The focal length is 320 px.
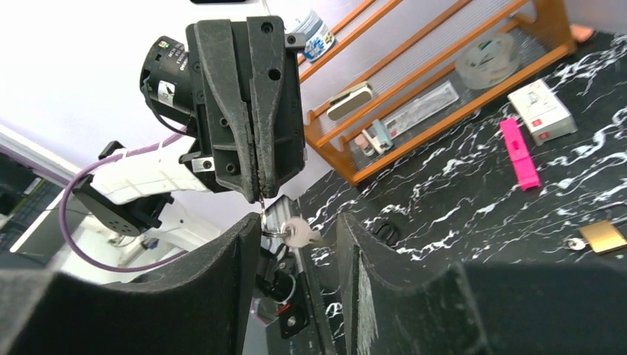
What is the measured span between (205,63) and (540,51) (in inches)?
27.03

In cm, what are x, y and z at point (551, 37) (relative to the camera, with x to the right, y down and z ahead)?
(44.2, -26.6, 58.9)

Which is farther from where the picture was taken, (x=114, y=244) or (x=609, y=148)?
(x=114, y=244)

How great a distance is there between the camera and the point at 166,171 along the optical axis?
38.0cm

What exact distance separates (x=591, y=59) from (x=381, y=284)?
2.344 ft

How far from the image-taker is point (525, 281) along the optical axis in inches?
1.28

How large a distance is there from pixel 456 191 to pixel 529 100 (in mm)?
195

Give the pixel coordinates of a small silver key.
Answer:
(299, 234)

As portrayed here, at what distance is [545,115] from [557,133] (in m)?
0.034

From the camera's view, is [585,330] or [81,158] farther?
[81,158]

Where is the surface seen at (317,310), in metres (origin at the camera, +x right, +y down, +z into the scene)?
(0.007, 0.255, 0.628)

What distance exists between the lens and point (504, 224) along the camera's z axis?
487 millimetres

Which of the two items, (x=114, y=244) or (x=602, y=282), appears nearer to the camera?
(x=602, y=282)

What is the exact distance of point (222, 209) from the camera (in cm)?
95.1

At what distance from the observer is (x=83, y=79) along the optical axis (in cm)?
67.6

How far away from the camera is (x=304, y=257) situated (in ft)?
2.450

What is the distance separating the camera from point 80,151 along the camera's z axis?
75.8 centimetres

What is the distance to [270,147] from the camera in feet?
0.521
